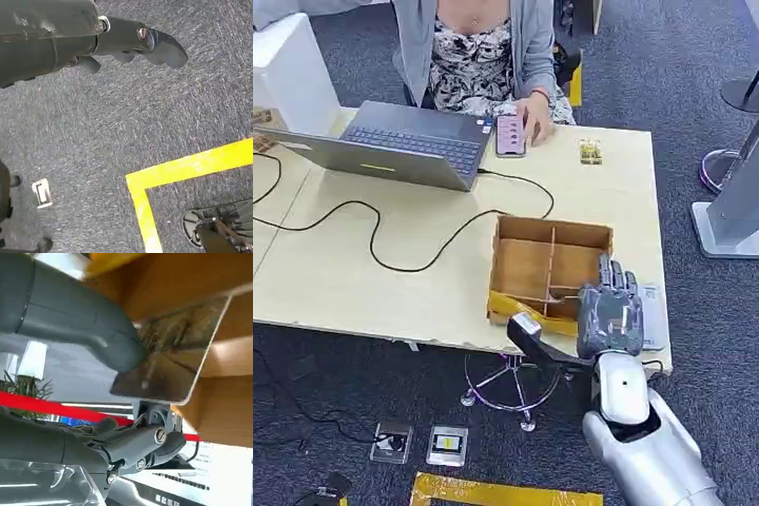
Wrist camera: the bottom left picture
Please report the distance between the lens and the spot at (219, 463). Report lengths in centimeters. ~464.8 centimeters
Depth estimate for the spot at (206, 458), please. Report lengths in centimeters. ~476.7 centimeters
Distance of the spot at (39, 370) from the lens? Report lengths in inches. ~118.1 inches
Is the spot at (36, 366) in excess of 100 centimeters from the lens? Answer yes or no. yes
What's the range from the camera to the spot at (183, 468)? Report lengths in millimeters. ~1216 millimeters
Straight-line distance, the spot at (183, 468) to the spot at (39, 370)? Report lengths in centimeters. ~232.2 centimeters
